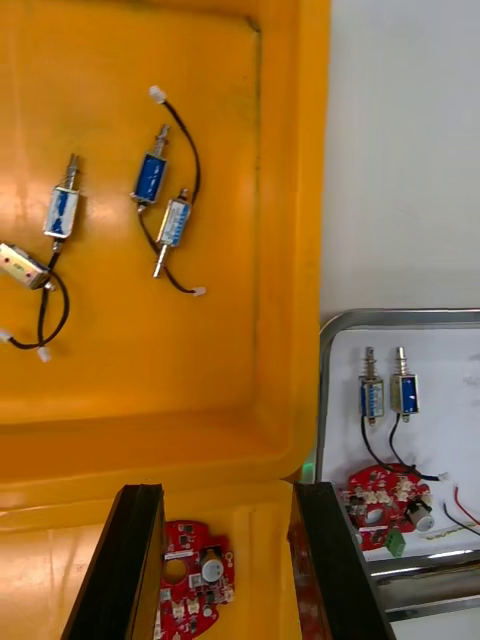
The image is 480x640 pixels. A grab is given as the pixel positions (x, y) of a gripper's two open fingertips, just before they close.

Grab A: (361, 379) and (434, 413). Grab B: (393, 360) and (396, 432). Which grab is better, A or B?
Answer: B

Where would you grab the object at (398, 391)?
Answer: [[393, 431], [404, 360]]

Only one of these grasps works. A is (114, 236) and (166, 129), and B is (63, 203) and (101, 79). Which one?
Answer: A

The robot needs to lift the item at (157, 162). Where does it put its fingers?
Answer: [[105, 221], [186, 145]]

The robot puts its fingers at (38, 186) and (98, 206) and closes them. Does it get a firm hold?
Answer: Yes

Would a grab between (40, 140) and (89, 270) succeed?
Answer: Yes

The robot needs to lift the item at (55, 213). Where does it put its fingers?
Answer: [[35, 196], [97, 210]]

